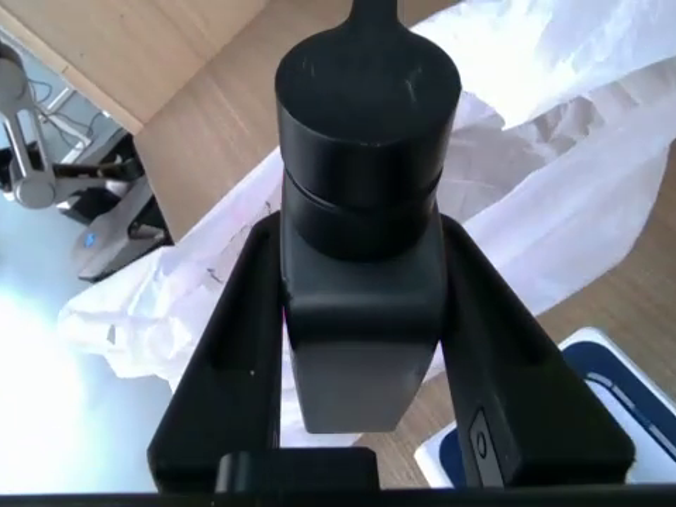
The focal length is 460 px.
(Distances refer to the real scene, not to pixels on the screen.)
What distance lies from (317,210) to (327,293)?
0.065 ft

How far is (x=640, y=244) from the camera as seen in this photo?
0.873 feet

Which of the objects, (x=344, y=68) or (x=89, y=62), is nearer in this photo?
(x=344, y=68)

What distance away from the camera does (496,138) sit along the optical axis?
0.314 metres

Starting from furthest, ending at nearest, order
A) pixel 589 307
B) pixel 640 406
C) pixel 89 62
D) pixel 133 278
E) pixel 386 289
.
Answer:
1. pixel 89 62
2. pixel 133 278
3. pixel 589 307
4. pixel 640 406
5. pixel 386 289

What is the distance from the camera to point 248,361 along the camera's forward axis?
0.086 metres

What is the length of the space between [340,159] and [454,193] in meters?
0.258

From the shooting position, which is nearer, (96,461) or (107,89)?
(107,89)

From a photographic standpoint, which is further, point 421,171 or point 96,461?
point 96,461

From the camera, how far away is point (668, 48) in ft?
0.613

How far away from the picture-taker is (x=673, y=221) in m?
0.262

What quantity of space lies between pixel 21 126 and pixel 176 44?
1.087m

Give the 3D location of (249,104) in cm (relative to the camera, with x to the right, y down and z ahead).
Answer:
(-9.6, -16.2, 49.4)

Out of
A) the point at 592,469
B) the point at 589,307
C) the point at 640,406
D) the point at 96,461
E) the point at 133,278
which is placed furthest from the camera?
the point at 96,461

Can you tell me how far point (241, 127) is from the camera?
483 millimetres

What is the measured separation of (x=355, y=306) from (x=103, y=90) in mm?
582

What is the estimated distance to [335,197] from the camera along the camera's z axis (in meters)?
0.088

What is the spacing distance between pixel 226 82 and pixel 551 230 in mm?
430

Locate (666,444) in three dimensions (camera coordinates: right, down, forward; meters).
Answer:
(0.130, 0.076, 0.188)

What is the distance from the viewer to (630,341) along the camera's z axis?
249 millimetres

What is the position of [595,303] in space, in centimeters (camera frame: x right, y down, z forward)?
(14.3, 2.8, 26.4)

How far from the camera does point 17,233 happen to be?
2481mm
